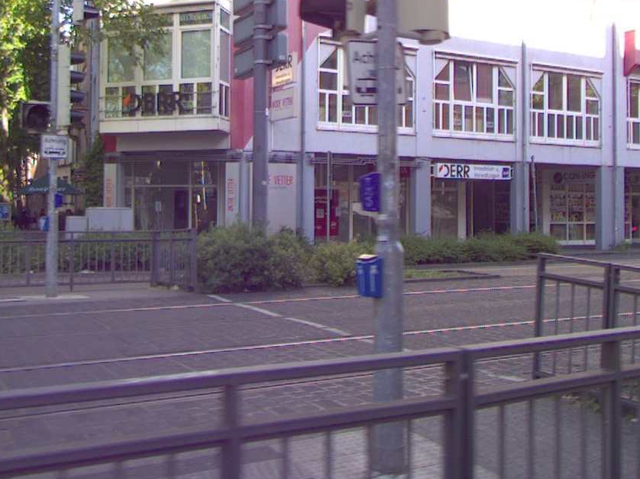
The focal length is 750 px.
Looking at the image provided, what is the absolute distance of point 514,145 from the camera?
2626cm

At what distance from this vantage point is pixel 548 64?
26.9m

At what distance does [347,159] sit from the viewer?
26.1 metres

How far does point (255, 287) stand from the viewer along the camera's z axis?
11866 mm

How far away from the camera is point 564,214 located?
32.1 m

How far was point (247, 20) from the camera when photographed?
42.6ft

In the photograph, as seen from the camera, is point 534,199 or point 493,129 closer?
point 493,129

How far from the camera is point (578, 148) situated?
28.0 meters

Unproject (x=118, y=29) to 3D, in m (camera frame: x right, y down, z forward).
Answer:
(-5.14, -5.12, 18.39)

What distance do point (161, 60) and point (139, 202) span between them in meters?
7.27

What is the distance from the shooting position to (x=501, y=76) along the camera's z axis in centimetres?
2603

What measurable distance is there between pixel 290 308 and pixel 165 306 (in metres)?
1.60

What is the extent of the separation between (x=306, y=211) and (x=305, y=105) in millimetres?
2979

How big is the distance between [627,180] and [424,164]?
527 inches

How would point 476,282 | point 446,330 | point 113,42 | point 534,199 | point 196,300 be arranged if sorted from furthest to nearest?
point 534,199
point 113,42
point 476,282
point 196,300
point 446,330

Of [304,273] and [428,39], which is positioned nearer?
[428,39]

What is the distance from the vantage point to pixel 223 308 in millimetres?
9593

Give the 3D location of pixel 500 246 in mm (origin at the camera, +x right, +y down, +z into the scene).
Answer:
(5329, 180, 22806)

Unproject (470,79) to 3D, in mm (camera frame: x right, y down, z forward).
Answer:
(4987, -5178, 25162)

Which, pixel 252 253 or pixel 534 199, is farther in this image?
pixel 534 199

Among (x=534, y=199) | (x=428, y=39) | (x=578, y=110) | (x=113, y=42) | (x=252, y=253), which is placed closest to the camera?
(x=428, y=39)

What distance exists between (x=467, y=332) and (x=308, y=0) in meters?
4.97

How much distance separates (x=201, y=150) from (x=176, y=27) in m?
4.65
